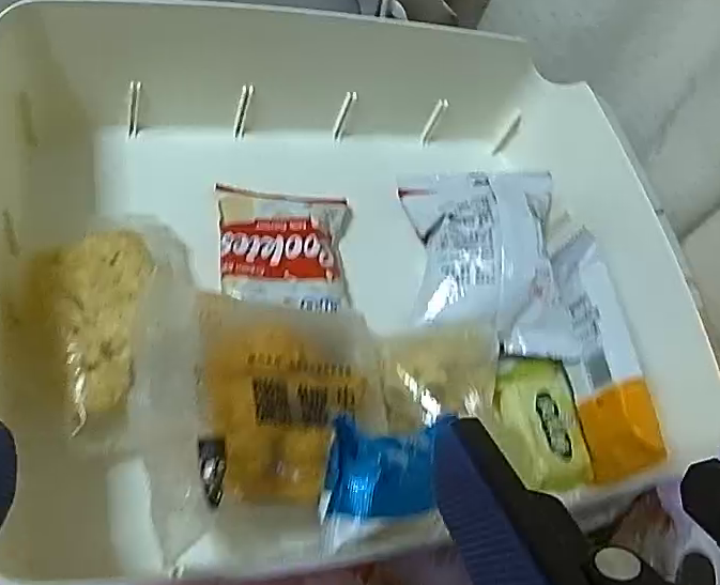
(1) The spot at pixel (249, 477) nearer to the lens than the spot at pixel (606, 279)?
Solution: yes
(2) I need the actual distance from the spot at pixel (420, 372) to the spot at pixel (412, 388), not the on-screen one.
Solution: 0.3 inches
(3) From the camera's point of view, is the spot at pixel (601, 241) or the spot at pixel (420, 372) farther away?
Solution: the spot at pixel (601, 241)
